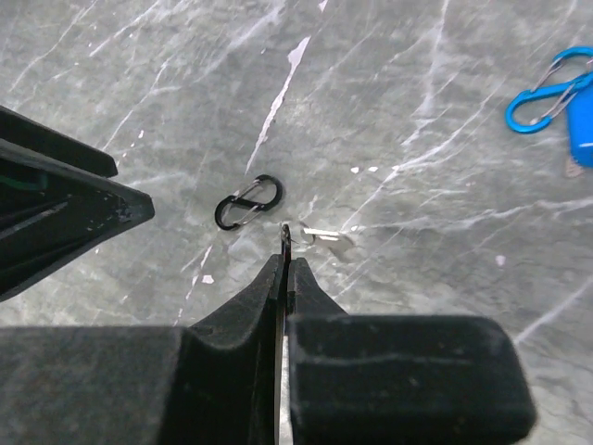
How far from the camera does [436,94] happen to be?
0.689ft

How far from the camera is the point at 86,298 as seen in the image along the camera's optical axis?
0.926 feet

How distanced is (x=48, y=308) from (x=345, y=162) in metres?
0.267

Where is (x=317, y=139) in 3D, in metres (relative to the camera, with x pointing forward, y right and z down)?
(0.232, 0.009, -0.051)

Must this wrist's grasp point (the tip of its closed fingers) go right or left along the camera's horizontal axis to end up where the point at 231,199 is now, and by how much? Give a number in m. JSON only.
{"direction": "left", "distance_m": 0.045}

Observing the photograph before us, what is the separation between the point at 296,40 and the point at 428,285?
180 millimetres

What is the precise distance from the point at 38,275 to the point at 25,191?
0.036 meters

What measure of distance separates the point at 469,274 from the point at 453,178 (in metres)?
0.053

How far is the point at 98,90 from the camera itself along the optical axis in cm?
30.6

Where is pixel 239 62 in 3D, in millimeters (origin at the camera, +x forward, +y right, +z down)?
(260, -46, -113)

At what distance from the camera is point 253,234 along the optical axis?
0.239m

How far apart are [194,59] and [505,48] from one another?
210 millimetres

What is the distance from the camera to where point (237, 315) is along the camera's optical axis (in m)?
0.084

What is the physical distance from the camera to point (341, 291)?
0.215m

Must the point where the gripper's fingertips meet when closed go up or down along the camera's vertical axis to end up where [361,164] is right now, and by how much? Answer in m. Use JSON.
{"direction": "up", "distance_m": 0.050}

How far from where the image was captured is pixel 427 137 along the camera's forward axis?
0.685ft

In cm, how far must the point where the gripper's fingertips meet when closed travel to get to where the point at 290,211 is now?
8.6

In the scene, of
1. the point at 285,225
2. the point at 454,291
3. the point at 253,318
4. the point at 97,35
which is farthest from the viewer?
the point at 97,35

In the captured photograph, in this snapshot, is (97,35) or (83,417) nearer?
(83,417)

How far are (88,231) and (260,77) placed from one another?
6.04 inches

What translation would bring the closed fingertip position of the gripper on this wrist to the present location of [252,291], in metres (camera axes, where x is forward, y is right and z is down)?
(-0.048, -0.011, 0.003)

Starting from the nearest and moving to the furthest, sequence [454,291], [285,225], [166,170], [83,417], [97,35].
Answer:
1. [83,417]
2. [454,291]
3. [285,225]
4. [166,170]
5. [97,35]

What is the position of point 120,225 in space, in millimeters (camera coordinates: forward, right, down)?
(171, -86, 3)

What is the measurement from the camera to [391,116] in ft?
0.713

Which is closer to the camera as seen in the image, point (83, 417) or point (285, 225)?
point (83, 417)

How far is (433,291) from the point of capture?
0.198 metres

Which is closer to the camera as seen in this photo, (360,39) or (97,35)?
(360,39)
